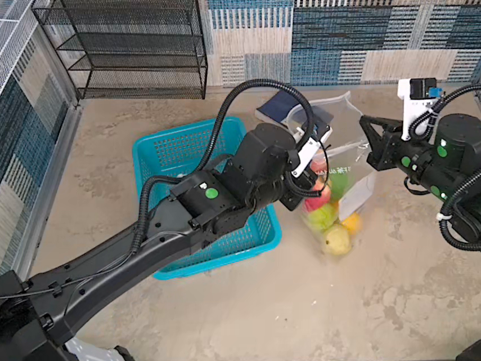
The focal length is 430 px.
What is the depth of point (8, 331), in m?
0.448
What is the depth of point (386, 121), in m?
0.657
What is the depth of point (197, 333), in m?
0.825
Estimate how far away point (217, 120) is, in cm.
59.4
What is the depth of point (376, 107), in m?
1.185
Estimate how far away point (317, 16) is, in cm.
108.9
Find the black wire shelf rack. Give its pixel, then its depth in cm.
(140, 34), 111.7 cm
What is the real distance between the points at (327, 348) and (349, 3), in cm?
77.9
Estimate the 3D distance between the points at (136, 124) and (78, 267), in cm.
75.2
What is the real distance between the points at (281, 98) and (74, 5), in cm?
58.1
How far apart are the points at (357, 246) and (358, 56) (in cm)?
53.3
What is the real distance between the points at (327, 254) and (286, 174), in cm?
31.0
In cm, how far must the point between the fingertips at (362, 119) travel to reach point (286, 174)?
18.6
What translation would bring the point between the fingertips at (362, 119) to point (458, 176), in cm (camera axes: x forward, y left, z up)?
-17.8, -8.1, -7.9
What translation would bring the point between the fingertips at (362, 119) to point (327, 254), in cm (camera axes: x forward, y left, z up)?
13.3, 3.9, -26.9
